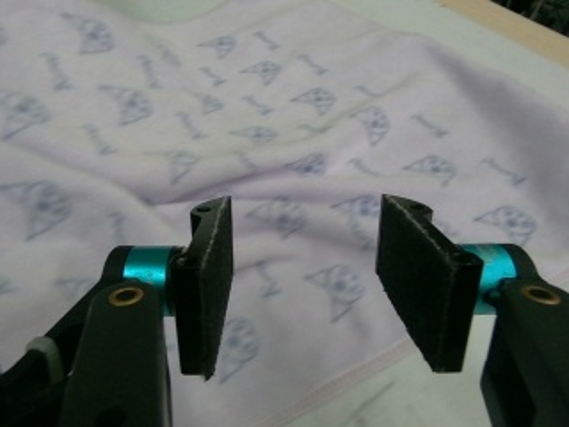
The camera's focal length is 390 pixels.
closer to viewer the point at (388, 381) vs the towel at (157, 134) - the point at (388, 381)
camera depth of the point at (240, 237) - 21.4 cm
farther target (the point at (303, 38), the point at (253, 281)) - the point at (303, 38)
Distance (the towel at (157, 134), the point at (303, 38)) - 14.8 cm
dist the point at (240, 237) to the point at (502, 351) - 15.5 cm
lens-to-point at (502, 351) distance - 7.5 cm
